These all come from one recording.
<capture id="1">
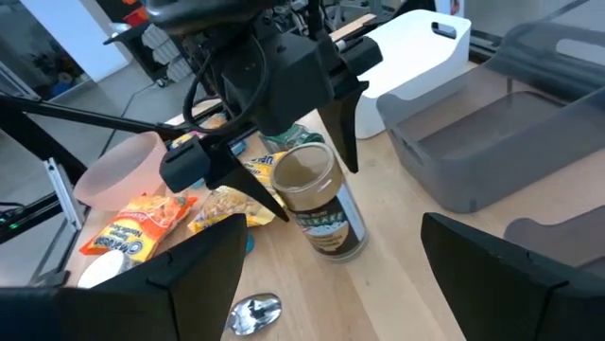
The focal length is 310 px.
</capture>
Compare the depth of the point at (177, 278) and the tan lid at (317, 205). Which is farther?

The tan lid at (317, 205).

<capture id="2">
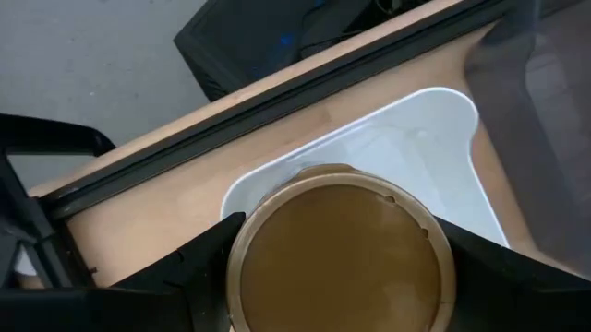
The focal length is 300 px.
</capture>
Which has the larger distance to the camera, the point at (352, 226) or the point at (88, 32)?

The point at (88, 32).

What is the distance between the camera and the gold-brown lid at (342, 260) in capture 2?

Approximately 78 mm.

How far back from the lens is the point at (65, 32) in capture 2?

Approximately 1038 mm.

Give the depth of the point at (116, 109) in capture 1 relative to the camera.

Approximately 4008 mm.

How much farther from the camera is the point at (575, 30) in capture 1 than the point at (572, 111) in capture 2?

70 mm.

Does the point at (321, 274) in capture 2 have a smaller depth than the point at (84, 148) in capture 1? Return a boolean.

True

